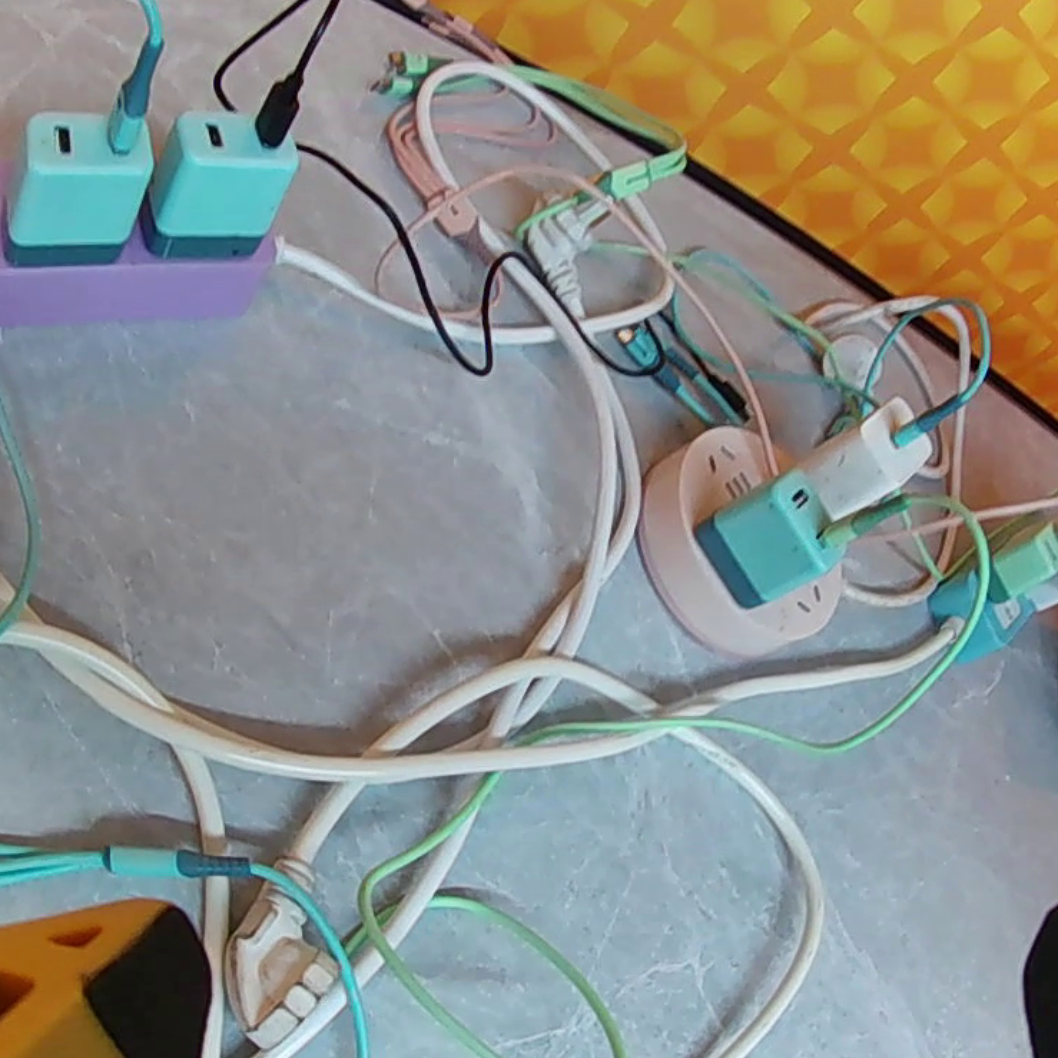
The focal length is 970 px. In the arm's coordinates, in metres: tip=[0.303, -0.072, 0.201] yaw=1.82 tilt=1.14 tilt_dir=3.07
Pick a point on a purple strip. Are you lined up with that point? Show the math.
Purple strip: pixel (49, 292)
Spot straight below the gripper: (146, 948)
Error right in the picture ≈ -0.076 m
Error up in the picture ≈ 0.185 m
Picture right, in the arm's axes = (cos(yaw), sin(yaw)) = (cos(1.82), sin(1.82)) = (-0.247, 0.969)
Picture up, in the arm's axes = (-sin(yaw), cos(yaw)) = (-0.969, -0.247)
Move = error right * picture right + error up * picture up = -0.076 * (-0.247, 0.969) + 0.185 * (-0.969, -0.247) = (-0.160, -0.119) m
New position = tip + move = (0.303, -0.072) + (-0.160, -0.119) = (0.143, -0.191) m
Length of the move = sqrt((-0.160)^2 + (-0.119)^2) = 0.199 m
Lined up (within 0.02 m)? 0.199 >= 0.02, so no
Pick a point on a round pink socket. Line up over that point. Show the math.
Round pink socket: pixel (687, 546)
Spot straight below the gripper: (146, 948)
Error right in the picture ≈ 0.181 m
Error up in the picture ≈ 0.172 m
Picture right, in the arm's axes = (cos(yaw), sin(yaw)) = (cos(1.82), sin(1.82)) = (-0.247, 0.969)
Picture up, in the arm's axes = (-sin(yaw), cos(yaw)) = (-0.969, -0.247)
Move = error right * picture right + error up * picture up = 0.181 * (-0.247, 0.969) + 0.172 * (-0.969, -0.247) = (-0.211, 0.133) m
New position = tip + move = (0.303, -0.072) + (-0.211, 0.133) = (0.092, 0.061) m
Length of the move = sqrt((-0.211)^2 + 0.133^2) = 0.249 m
Lined up already (within 0.02 m)? 0.249 >= 0.02, so no
